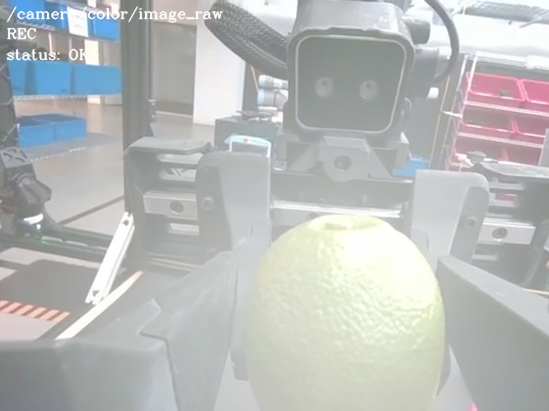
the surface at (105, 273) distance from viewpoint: 2.0 feet
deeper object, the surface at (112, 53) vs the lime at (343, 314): the surface at (112, 53)
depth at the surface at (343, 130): 0.5 feet
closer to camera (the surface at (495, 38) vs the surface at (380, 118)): the surface at (380, 118)
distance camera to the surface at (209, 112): 17.1 feet
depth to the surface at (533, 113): 13.1 feet
